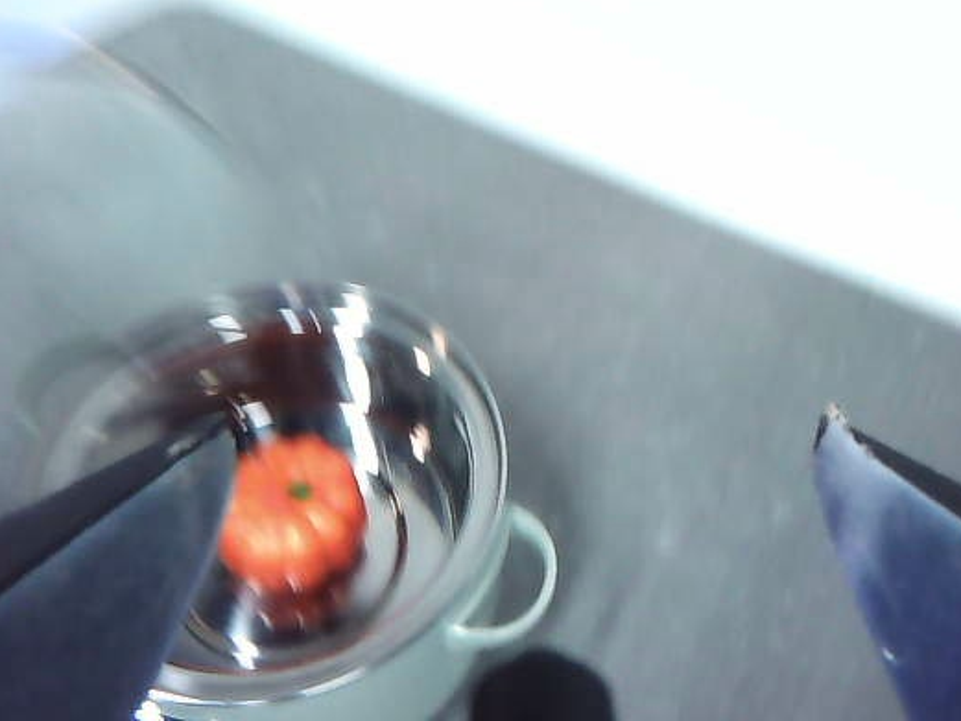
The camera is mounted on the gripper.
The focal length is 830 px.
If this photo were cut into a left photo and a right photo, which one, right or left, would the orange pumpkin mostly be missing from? right
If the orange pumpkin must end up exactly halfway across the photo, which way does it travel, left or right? right
